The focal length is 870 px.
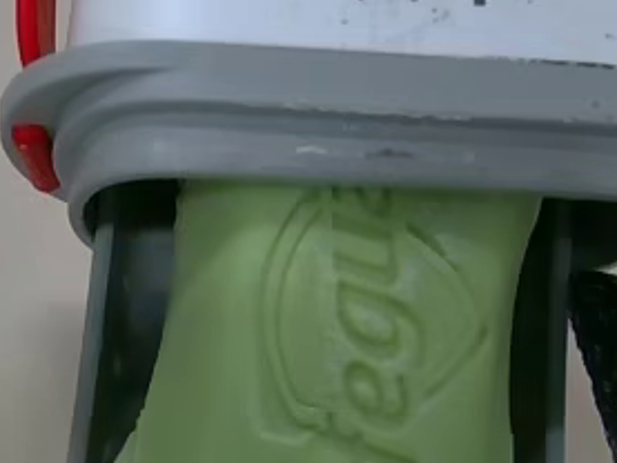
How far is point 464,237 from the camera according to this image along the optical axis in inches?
3.29

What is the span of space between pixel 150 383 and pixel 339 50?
3.6cm

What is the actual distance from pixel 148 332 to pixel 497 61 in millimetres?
44

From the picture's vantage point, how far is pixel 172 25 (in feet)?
0.264

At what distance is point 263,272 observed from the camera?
0.079 m

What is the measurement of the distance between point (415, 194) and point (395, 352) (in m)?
0.015

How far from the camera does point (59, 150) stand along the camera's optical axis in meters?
0.085

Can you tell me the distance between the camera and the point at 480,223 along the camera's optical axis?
84 mm

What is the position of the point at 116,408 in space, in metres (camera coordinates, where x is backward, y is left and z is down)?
(-0.090, 0.020, 0.019)

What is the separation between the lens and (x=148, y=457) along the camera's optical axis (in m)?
0.079

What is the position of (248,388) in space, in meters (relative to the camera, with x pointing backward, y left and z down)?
(-0.077, 0.005, 0.014)

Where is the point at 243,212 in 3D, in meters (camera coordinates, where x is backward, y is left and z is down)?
(-0.081, 0.006, -0.002)

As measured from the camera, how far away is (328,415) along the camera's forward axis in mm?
77

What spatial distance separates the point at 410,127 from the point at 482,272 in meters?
0.015

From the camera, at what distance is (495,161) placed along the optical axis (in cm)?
8.1

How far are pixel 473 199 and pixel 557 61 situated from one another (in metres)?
0.015

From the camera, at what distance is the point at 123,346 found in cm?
9.1

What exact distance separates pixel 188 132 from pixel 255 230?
1.1 cm
